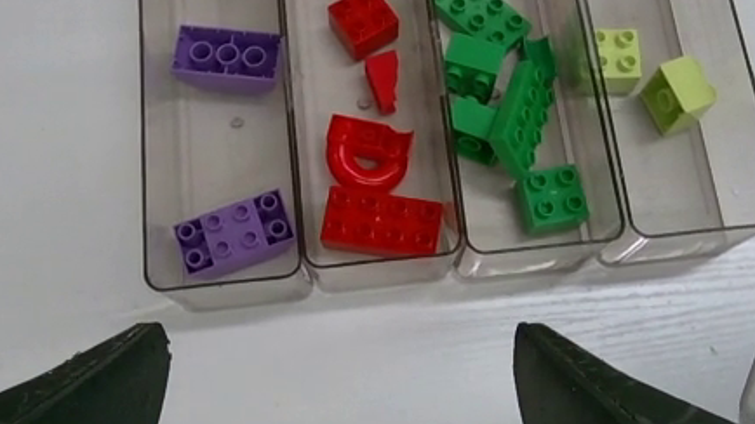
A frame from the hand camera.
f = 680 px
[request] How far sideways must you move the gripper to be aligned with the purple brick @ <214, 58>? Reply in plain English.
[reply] I need to move sideways to line up with the purple brick @ <214, 58>, and the move is 80 mm to the left.
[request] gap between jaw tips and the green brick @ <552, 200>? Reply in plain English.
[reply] The distance separating the green brick @ <552, 200> from the fingertips is 252 mm.
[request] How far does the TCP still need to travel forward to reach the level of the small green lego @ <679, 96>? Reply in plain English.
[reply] Only counting the approach direction, the small green lego @ <679, 96> is forward of the fingertip plane by 222 mm.
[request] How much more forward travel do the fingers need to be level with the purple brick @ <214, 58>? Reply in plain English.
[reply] Along where the gripper points, the separation between its tips and the purple brick @ <214, 58> is 267 mm.
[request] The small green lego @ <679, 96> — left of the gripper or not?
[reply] nope
